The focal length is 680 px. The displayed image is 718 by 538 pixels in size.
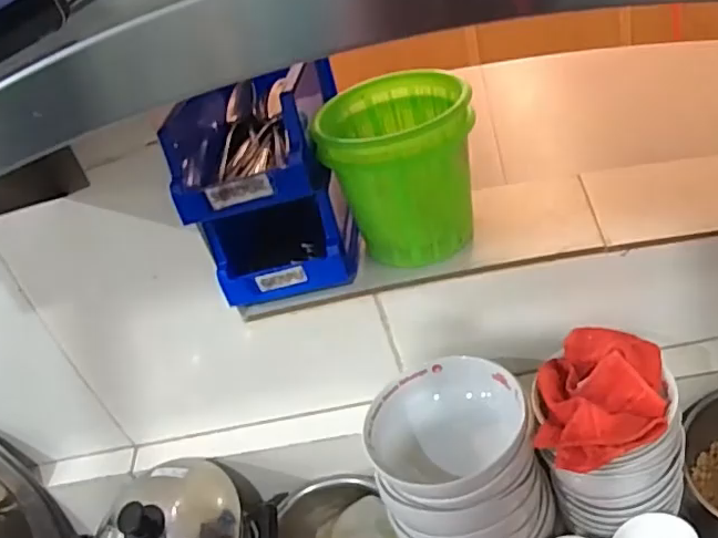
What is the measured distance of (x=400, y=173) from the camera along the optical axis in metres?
0.638

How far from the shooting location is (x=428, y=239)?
0.691 meters

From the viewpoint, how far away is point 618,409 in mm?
644

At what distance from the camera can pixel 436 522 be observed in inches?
26.19

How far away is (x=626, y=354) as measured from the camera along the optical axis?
67.6cm

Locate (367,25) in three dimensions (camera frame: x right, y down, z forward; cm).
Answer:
(-0.3, -22.8, 61.6)

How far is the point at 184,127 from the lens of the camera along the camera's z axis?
74.0cm

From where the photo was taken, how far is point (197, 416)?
2.953 ft

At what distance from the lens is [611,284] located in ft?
2.346

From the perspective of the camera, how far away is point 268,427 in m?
0.862

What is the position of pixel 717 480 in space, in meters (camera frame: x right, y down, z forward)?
(0.437, 0.258, 0.725)
